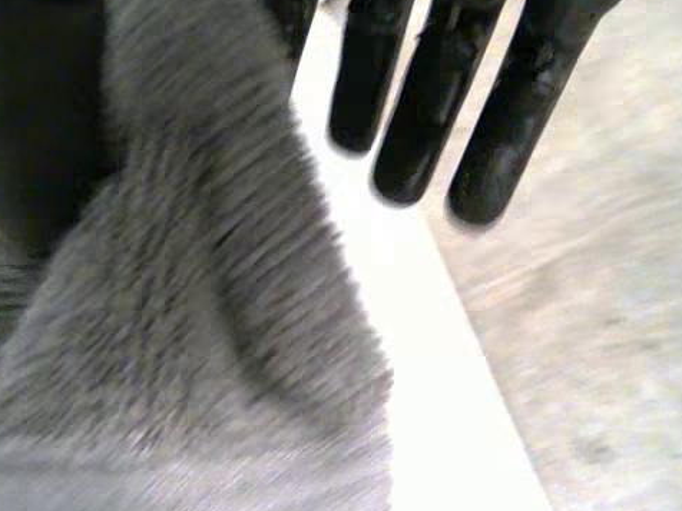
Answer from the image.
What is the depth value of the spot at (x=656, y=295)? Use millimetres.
The camera is 603 millimetres from the spot at (x=656, y=295).
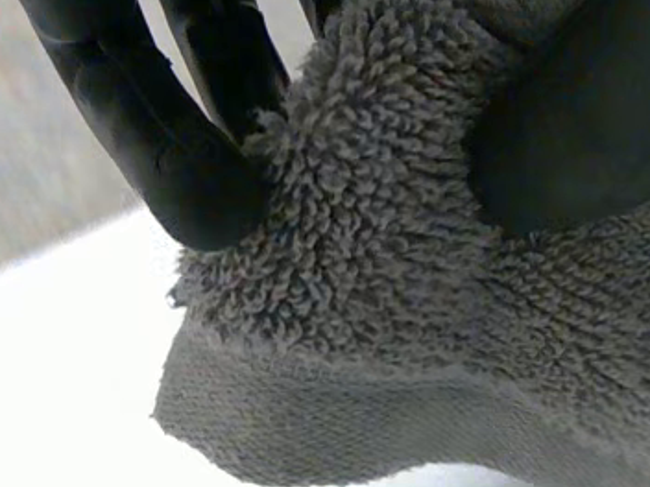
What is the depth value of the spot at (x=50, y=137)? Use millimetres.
The camera is 671 millimetres from the spot at (x=50, y=137).
